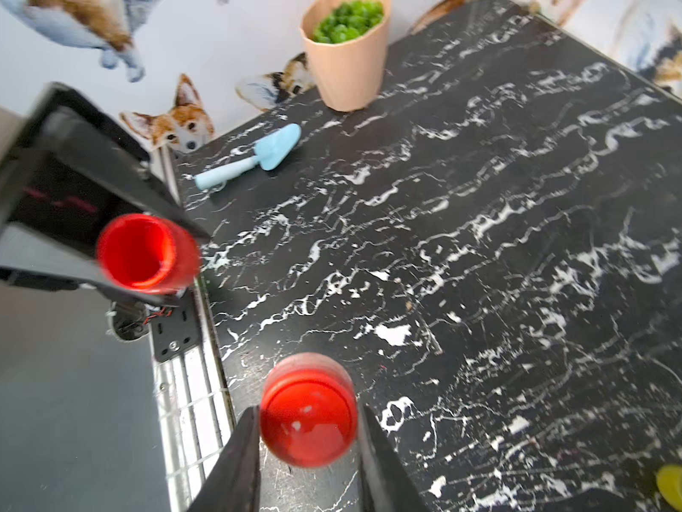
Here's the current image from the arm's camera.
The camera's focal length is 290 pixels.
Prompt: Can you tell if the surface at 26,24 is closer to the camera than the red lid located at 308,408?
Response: no

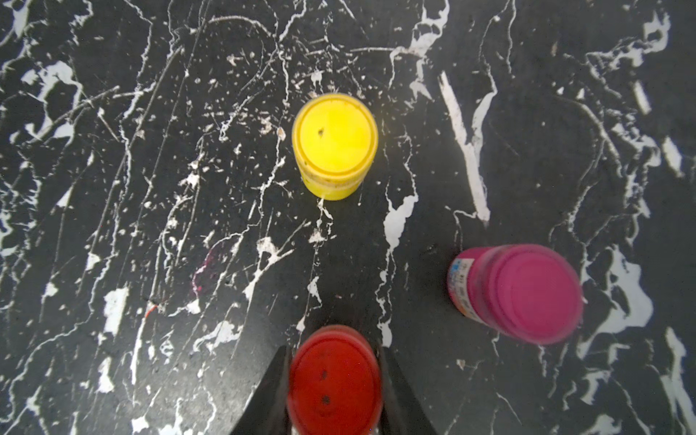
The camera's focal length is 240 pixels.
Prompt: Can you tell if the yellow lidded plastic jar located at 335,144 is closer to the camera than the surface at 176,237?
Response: yes

